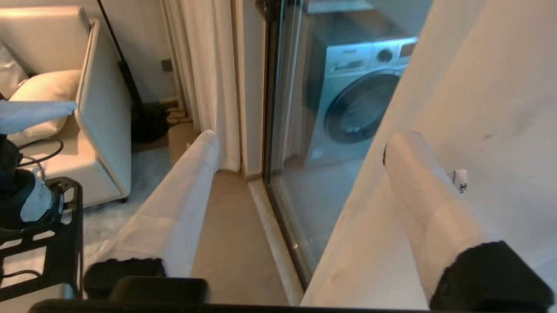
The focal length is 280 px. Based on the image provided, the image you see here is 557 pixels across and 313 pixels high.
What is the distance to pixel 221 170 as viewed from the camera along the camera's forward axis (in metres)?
1.886

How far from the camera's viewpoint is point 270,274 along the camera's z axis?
1433 millimetres

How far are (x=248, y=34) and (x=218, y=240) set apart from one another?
1.076 meters

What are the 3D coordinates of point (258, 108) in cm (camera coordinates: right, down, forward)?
(-10.4, -24.6, 138.2)

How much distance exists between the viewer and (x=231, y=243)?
1.552 m

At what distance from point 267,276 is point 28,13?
180.3cm

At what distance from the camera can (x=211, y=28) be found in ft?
3.750

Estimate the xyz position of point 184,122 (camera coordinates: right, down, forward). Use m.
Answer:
(-0.701, -0.264, 2.070)

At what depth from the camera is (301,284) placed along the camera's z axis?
54.16 inches

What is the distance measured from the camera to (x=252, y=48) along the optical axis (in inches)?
44.82

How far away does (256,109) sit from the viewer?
1384 mm

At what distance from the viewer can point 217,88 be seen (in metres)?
1.365

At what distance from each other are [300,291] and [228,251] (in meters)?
0.434
